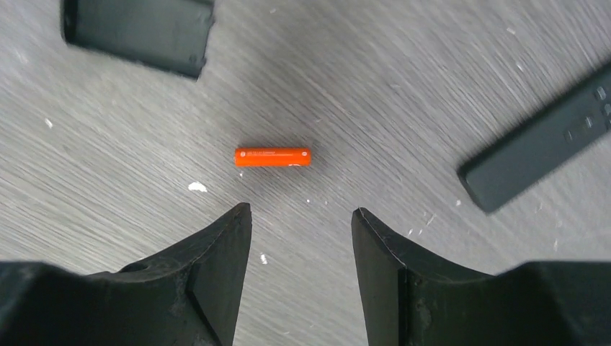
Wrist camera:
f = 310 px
pointing line of jaws within 0.5 inches of the orange battery near column 248, row 156
Yes or no?

No.

Which way is the slim matte-black remote control near column 565, row 127 from the fingertips, left or right, and how far, in inches? Round it. Say it as you would aloud.

Right: six inches.

Could you estimate how far the slim matte-black remote control near column 565, row 127 is from the camera, in inches? Round it. Say it as you would aloud.

Seven inches.

